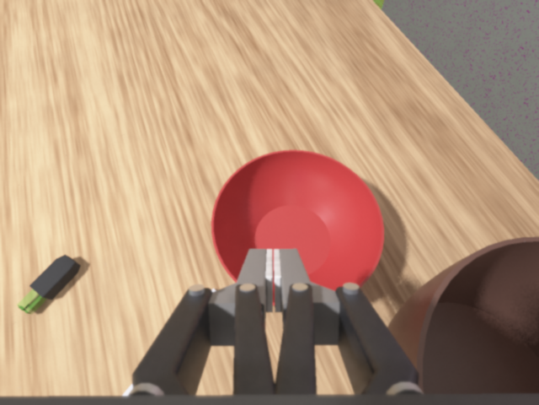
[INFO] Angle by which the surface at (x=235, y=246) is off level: 47°
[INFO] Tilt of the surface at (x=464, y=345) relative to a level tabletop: 0°
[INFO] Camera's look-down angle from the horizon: 63°
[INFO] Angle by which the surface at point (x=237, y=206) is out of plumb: 39°
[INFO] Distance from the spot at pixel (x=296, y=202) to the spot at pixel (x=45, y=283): 21.5 cm
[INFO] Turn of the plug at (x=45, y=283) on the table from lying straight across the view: 57°
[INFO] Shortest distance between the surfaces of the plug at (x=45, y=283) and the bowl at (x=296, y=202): 12.0 cm
